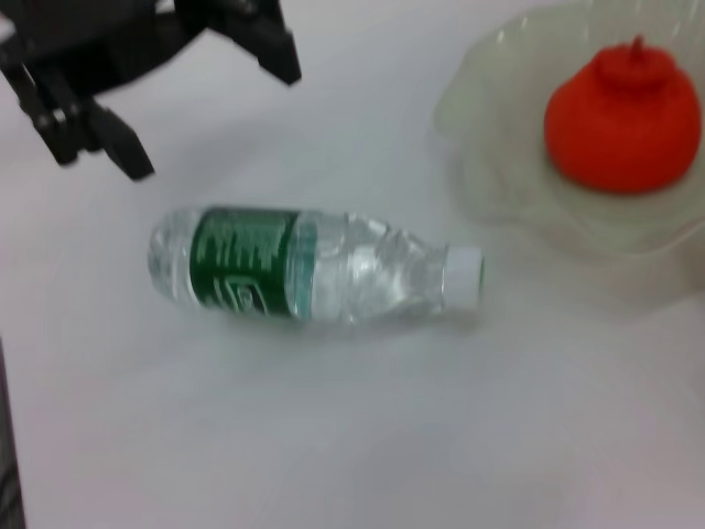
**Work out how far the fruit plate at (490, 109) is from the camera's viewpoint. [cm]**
42.3 centimeters

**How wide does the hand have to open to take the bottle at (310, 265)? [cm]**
5.7 centimeters

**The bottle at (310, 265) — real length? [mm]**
178 millimeters

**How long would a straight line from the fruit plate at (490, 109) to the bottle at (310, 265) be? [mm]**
170 millimeters

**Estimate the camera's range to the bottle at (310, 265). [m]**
0.335 meters

